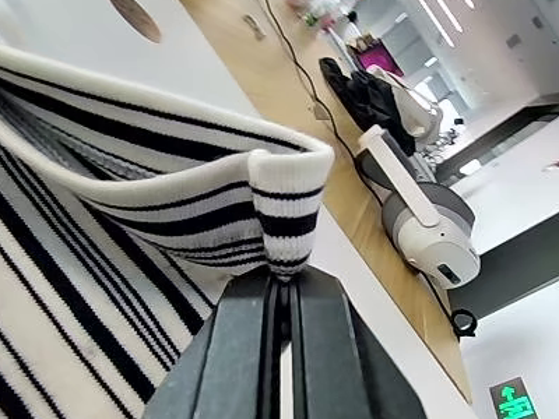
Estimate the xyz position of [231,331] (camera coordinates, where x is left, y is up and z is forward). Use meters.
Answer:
(0.008, -0.021, 0.070)

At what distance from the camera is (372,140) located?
0.678 metres

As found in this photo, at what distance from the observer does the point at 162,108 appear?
97mm

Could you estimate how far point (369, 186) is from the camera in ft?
2.285

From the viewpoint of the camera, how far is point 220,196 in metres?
0.089

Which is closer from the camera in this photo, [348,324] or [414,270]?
[348,324]

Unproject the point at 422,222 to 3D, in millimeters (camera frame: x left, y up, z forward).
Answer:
(-188, -18, 553)

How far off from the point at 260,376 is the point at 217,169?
4.2 cm

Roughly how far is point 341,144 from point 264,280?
68.0 centimetres

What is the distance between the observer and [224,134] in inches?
3.75

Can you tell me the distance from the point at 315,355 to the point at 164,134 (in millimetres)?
63

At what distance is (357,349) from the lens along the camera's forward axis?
0.065 m

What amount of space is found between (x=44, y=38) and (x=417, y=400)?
253mm

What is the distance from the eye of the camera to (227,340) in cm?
6.8

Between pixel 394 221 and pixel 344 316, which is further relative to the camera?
pixel 394 221

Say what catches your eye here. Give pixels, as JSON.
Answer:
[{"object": "T-shirt", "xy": [13, 310]}]

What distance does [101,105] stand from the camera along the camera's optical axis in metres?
0.102
